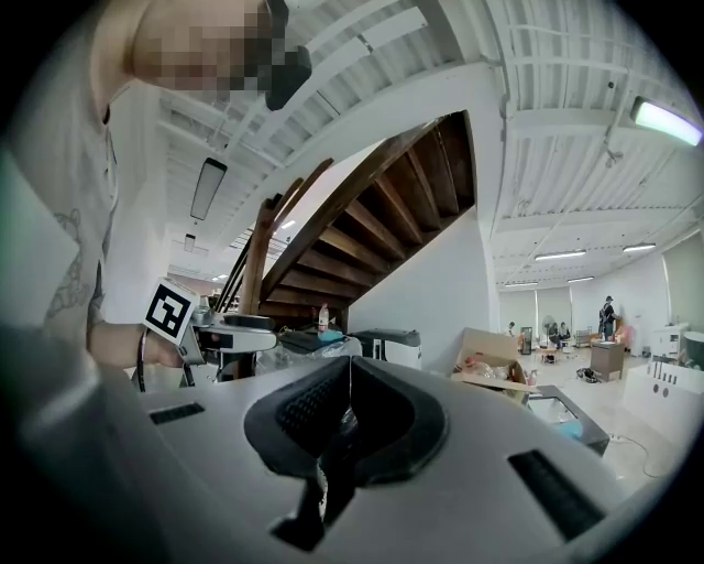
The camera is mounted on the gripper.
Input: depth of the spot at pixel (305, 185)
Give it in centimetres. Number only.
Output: 122
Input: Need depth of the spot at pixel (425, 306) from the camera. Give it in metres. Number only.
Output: 1.82
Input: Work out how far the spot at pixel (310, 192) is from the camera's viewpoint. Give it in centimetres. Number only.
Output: 128
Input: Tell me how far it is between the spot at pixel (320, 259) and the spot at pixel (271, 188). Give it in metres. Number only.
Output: 0.95
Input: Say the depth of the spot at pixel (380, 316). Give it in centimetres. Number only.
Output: 211
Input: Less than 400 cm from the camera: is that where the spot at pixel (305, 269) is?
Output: Yes
